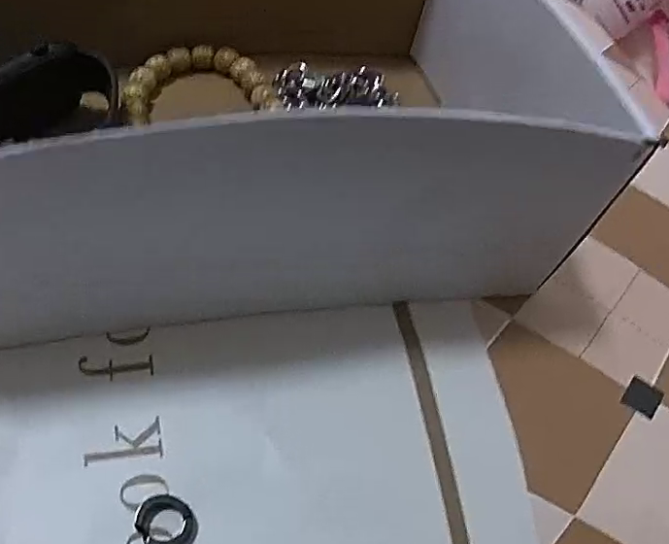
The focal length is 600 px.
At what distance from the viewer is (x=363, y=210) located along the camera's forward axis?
128 mm

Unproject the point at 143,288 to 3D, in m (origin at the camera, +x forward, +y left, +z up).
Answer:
(0.134, 0.044, -0.003)

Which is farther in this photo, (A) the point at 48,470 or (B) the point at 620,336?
(B) the point at 620,336

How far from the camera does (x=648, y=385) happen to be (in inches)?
6.81

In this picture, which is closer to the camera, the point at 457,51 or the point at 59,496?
the point at 59,496

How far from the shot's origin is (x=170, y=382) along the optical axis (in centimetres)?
14.3

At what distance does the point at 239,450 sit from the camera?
0.136 meters

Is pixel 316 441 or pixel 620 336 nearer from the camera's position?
pixel 316 441

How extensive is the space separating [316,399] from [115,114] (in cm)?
10.3

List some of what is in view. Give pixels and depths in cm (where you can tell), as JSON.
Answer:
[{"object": "black watch band", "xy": [34, 93]}, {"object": "open cardboard box", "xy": [238, 229], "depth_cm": 12.4}, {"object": "silver chain bracelet", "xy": [335, 88]}, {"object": "wooden bead bracelet", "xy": [199, 79]}]

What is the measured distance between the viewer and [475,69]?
0.195 meters

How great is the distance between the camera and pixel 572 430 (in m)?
0.158

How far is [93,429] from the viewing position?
0.132 m

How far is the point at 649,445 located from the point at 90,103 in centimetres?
21.3

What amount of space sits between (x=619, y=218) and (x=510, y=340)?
8.5cm

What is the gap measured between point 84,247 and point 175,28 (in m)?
0.121

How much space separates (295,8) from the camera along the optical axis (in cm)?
20.7

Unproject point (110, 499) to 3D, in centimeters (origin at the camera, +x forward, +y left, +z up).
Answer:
(12.3, 5.2, -5.2)
